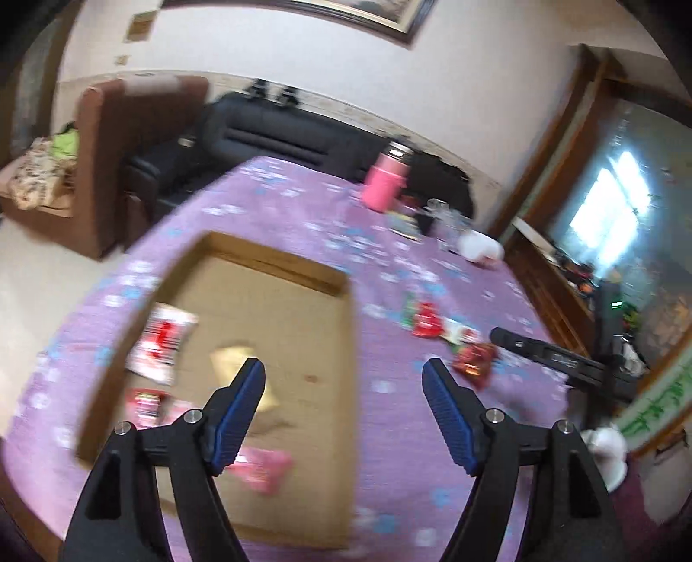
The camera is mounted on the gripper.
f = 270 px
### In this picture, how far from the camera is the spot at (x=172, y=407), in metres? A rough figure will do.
Approximately 0.17 m.

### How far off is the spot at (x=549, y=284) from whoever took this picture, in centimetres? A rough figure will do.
Somewhere near 104 cm.

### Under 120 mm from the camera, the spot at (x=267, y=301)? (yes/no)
No.

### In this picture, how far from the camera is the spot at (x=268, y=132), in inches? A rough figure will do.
51 in, roughly.

